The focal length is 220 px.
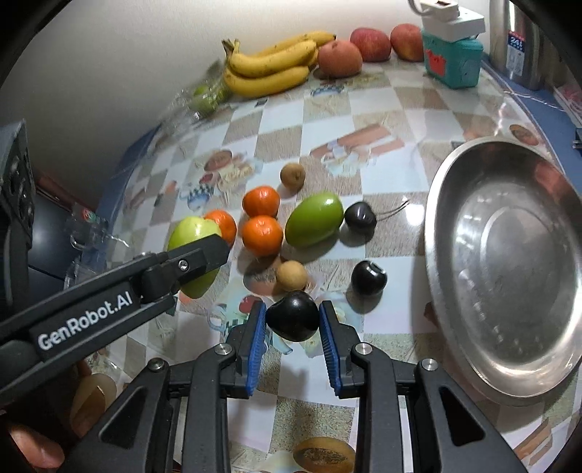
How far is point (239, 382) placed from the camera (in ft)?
0.21

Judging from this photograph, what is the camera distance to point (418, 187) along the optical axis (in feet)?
0.59

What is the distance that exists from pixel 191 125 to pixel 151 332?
422 millimetres

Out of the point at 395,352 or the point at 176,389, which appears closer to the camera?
the point at 176,389

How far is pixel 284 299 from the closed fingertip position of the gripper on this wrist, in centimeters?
1.7

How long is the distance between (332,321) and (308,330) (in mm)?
22

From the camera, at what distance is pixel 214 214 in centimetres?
21.6

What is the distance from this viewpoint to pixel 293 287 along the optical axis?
0.18m

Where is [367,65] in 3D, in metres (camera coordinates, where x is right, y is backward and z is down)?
(0.135, -0.272, -0.324)

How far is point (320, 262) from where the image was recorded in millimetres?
194

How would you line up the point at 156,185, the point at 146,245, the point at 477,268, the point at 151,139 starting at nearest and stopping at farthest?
the point at 477,268
the point at 146,245
the point at 156,185
the point at 151,139

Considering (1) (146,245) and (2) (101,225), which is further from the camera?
(2) (101,225)

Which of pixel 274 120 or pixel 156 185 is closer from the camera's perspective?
pixel 274 120

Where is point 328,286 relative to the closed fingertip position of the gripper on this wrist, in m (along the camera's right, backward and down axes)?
(0.031, -0.054, -0.006)

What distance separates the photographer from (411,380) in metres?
0.06

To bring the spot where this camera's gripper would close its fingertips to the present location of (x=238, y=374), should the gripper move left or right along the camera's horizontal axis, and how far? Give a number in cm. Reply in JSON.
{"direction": "left", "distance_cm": 1.9}

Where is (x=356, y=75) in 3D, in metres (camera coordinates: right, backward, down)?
(0.108, -0.267, -0.284)

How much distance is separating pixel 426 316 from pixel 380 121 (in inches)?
8.54

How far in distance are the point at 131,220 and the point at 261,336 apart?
16.51 inches

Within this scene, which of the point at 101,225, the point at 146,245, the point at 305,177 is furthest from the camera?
the point at 101,225

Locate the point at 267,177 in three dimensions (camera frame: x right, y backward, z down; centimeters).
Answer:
(-2.7, -25.2, -8.6)

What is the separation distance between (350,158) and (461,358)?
0.684 ft

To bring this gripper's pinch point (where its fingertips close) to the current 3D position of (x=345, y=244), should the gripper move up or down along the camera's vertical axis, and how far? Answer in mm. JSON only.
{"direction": "up", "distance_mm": 41}

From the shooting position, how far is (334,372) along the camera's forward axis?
0.07m

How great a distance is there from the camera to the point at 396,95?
0.22m

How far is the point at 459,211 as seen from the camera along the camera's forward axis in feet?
0.50

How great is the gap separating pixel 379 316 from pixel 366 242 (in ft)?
0.21
